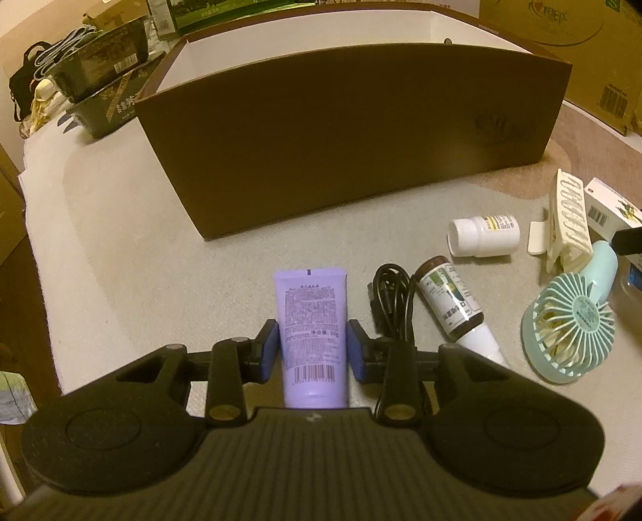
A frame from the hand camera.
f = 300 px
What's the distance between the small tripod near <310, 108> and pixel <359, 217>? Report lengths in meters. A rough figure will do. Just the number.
not in view

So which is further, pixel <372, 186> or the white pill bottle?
pixel <372, 186>

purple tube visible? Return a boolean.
true

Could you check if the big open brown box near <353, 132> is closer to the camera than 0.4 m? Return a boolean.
true

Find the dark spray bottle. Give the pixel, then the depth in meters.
<454, 305>, 0.15 m

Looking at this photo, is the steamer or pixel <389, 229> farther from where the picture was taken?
not in the image

